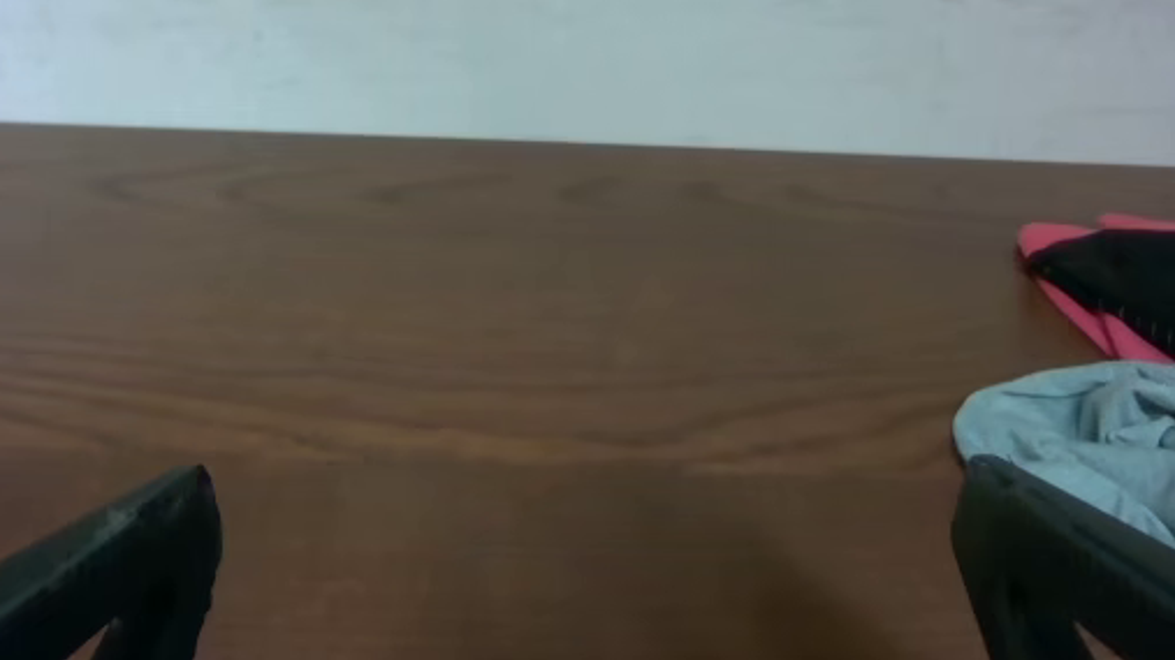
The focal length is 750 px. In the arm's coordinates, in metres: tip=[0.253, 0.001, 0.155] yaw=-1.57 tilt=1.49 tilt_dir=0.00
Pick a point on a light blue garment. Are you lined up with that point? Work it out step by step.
Light blue garment: pixel (1166, 450)
Going straight down, the gripper lands: below the image
Error right in the image ≈ 0.225 m
Error up in the image ≈ 0.147 m
Image right, in the arm's axes = (cos(yaw), sin(yaw)) = (cos(-1.57), sin(-1.57)) = (0.001, -1.000)
Image up, in the arm's axes = (-sin(yaw), cos(yaw)) = (1.000, 0.001)
Move = error right * image right + error up * image up = 0.225 * (0.001, -1.000) + 0.147 * (1.000, 0.001) = (0.147, -0.225) m
Goal = tip + move = (0.253, 0.001) + (0.147, -0.225) = (0.400, -0.224) m
Length of the move = sqrt(0.147^2 + (-0.225)^2) = 0.269 m
Lined up (within 0.02 m)? 0.269 >= 0.02, so no
